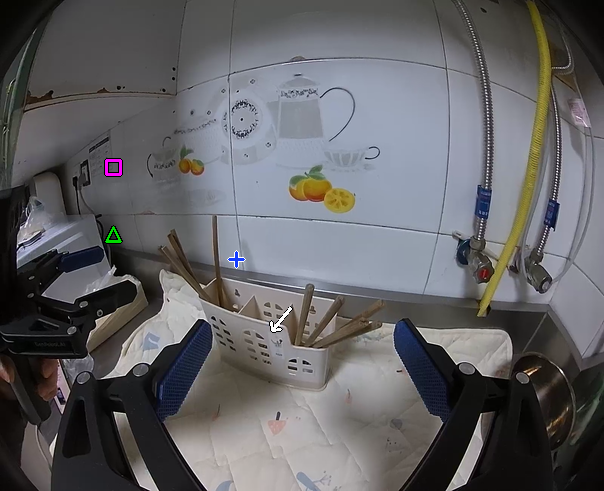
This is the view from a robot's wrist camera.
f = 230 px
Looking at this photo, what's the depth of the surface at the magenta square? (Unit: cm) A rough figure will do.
44 centimetres.
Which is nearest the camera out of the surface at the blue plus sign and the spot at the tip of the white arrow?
The spot at the tip of the white arrow.
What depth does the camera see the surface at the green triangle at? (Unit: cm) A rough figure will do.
55 centimetres.
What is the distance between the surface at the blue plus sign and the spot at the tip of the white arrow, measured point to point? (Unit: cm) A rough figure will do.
20 centimetres.
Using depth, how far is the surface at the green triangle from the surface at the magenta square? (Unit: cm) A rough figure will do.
22 centimetres.
